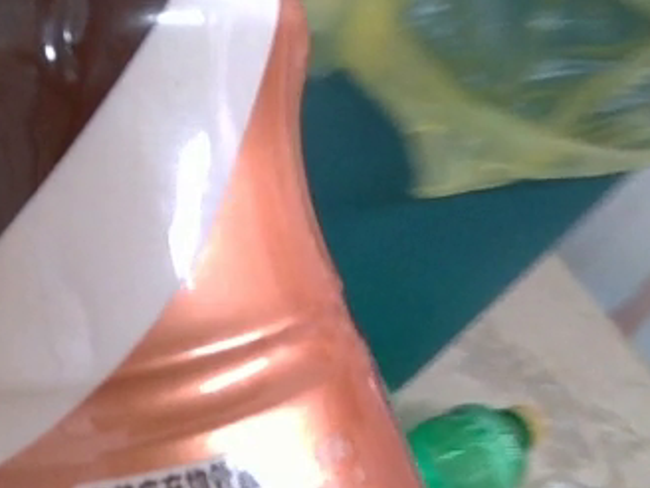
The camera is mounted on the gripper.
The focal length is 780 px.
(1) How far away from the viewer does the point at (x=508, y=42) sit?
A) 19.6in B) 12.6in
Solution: B
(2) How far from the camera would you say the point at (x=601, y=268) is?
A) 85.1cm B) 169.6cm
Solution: A
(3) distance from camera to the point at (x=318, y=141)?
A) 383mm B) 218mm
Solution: A
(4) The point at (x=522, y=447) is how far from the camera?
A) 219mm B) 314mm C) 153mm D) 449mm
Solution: D
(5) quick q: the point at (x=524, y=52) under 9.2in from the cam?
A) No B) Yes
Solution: A
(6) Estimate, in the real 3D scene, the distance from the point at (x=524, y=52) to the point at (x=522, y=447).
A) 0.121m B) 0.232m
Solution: B
